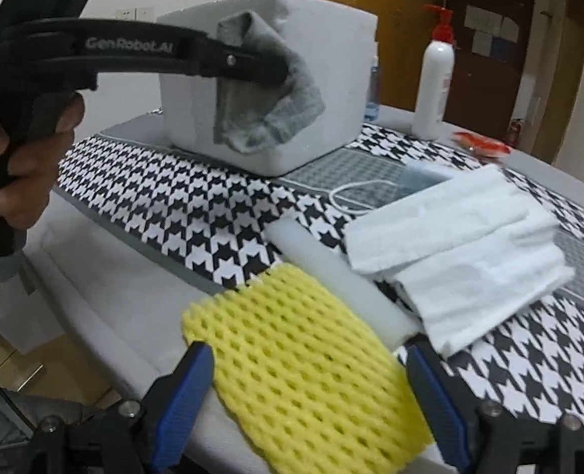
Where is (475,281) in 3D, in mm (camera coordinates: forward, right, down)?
(132, 91, 20)

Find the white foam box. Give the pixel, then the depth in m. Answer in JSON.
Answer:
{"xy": [346, 73], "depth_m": 0.280}

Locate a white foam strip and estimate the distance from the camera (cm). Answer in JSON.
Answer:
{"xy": [339, 284], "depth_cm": 15.6}

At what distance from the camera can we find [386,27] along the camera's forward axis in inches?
58.79

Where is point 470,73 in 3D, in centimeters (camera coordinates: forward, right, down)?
(281.9, 205.5, -200.4)

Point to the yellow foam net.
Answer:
(309, 405)

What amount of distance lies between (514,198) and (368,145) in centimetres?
22.1

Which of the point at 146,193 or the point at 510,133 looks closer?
the point at 146,193

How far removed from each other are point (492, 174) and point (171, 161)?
0.976 feet

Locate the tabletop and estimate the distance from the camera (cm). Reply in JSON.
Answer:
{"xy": [128, 284], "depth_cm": 16.6}

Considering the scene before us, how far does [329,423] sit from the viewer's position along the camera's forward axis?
99 mm

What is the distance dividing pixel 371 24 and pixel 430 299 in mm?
299

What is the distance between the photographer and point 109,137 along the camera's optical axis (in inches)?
15.99

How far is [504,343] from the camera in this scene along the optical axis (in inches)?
5.25

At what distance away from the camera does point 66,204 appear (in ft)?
0.802

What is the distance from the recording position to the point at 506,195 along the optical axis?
0.510 feet

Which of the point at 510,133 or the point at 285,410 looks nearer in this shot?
the point at 285,410

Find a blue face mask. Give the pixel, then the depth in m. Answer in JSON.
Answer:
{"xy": [420, 176], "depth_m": 0.205}

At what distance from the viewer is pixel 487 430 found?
57 mm

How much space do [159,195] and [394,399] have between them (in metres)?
0.235

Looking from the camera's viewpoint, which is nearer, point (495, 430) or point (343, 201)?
point (495, 430)

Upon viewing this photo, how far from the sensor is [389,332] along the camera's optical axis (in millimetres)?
132
